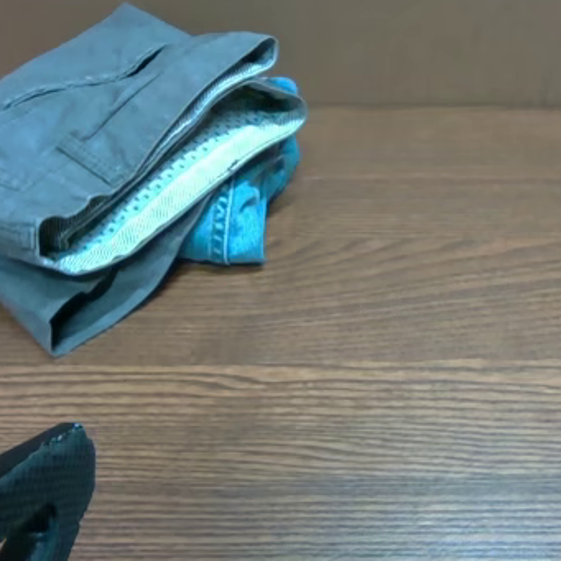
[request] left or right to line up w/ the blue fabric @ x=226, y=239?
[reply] For the blue fabric @ x=226, y=239, it's left.
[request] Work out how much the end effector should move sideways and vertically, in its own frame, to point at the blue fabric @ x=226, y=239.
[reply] It's 8.5 centimeters to the left and 7.1 centimeters down.
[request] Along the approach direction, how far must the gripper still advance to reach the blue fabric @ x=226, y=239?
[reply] The blue fabric @ x=226, y=239 is 26.3 centimeters ahead.
